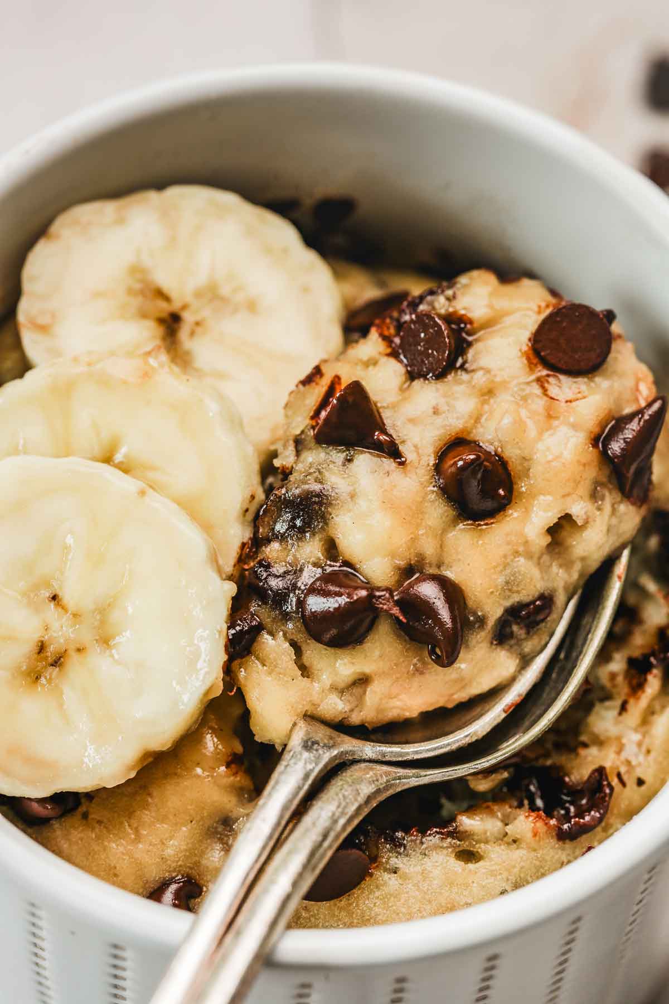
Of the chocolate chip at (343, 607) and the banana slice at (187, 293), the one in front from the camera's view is the chocolate chip.
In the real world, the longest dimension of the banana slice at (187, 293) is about 0.04 m.
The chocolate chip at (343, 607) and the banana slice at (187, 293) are 0.05 m apart.
